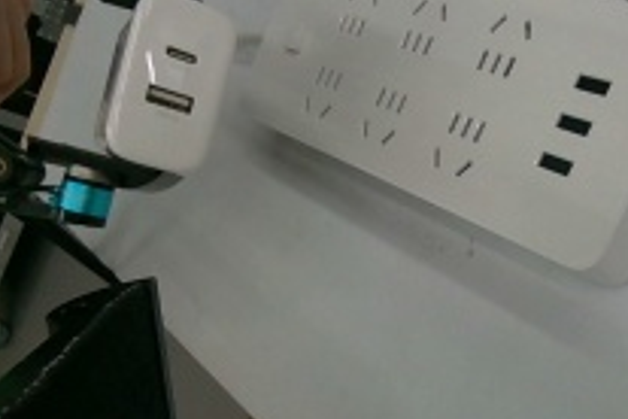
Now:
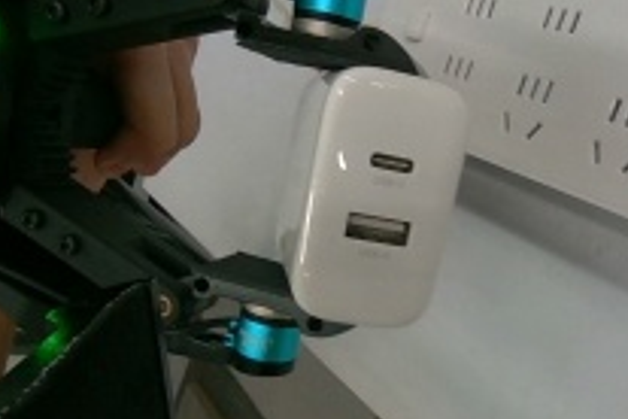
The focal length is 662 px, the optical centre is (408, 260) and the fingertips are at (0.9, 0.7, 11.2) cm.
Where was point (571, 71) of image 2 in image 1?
[422, 87]
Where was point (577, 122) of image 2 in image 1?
[423, 132]
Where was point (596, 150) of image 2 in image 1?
[436, 156]
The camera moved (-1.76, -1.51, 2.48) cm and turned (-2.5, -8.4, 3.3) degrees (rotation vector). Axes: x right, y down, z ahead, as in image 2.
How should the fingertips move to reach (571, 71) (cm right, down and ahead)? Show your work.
Same point in image 1: (422, 87)
Lens distortion: small
Corrected for the turn = (422, 87) rotated by (2.5, 8.4, -3.3) degrees = (510, 50)
Parallax in x = 510 - 571 = -61 px
Pixels from centre = 510 - 408 = 102 px
Depth = (focal length * move right - pixels from centre * move ahead) / parallax = (662 * (-1.76) - 102 * 2.48) / (-61) = (-1165.12 - 252.96) / (-61) = -1418.08 / (-61) = 23.2 cm
Right of the camera = (x - centre x) * depth / focal length = (571 - 408) * 23.2 / 662 = 5.7 cm
Down from the camera = (y - centre y) * depth / focal length = (71 - 260) * 23.2 / 662 = -6.6 cm
From the fingertips = (right, down, depth) - fingertips = (5.7, -6.6, 23.2) - (0.9, 0.7, 11.2) = (4.8, -7.3, 12.0) cm
Between the fingers? no
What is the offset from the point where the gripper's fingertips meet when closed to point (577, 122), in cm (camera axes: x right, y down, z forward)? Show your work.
Same point in image 1: (423, 132)
Lens distortion: small
Corrected for the turn = (423, 132) rotated by (2.5, 8.4, -3.3) degrees = (513, 96)
Parallax in x = 513 - 577 = -64 px
Pixels from centre = 513 - 408 = 105 px
Depth = (focal length * move right - pixels from centre * move ahead) / parallax = (662 * (-1.76) - 105 * 2.48) / (-64) = (-1165.12 - 260.4) / (-64) = -1425.52 / (-64) = 22.3 cm
Right of the camera = (x - centre x) * depth / focal length = (577 - 408) * 22.3 / 662 = 5.7 cm
Down from the camera = (y - centre y) * depth / focal length = (122 - 260) * 22.3 / 662 = -4.6 cm
From the fingertips = (right, down, depth) - fingertips = (5.7, -4.6, 22.3) - (0.9, 0.7, 11.2) = (4.8, -5.3, 11.1) cm
Between the fingers? no
